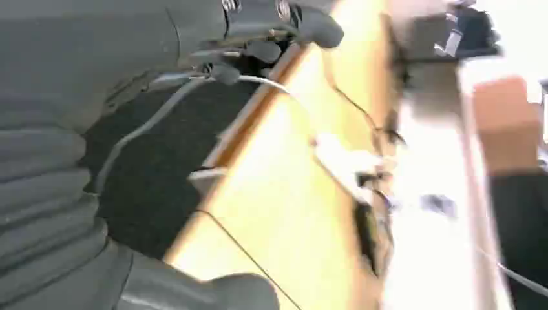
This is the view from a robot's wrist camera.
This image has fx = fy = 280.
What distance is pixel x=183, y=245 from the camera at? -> 25.9 centimeters.
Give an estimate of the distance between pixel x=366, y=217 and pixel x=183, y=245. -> 40.0 centimeters.
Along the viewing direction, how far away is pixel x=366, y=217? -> 55.8 centimeters.
